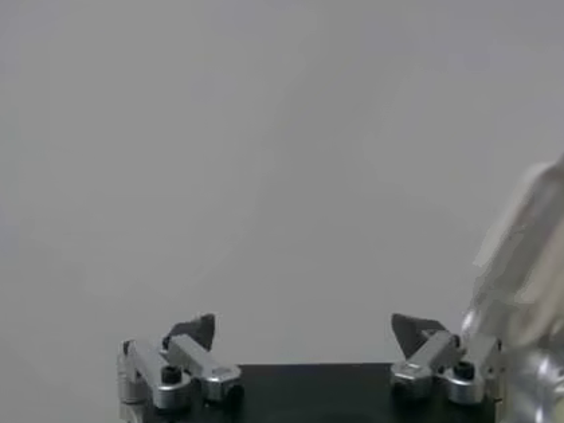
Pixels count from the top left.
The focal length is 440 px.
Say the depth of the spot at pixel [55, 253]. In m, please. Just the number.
0.624
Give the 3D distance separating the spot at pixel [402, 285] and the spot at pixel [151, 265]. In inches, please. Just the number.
13.7
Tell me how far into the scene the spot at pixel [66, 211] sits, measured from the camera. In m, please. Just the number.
0.622
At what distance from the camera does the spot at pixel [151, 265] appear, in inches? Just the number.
24.3
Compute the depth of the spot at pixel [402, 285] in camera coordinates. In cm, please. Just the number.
59.4
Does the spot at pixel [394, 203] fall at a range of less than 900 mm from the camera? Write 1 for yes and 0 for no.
1
